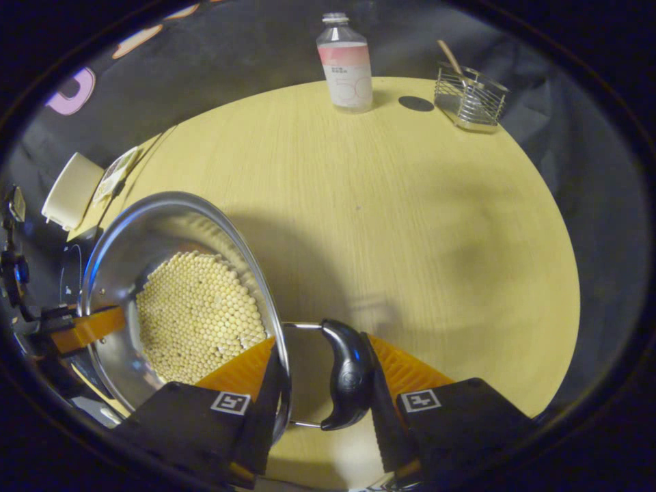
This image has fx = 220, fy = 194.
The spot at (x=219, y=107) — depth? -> 344 mm
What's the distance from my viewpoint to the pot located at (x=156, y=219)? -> 160 mm
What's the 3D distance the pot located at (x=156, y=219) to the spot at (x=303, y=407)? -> 237 mm
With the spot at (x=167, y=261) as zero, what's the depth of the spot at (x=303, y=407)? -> -64 mm
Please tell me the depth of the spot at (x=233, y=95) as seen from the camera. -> 330 mm
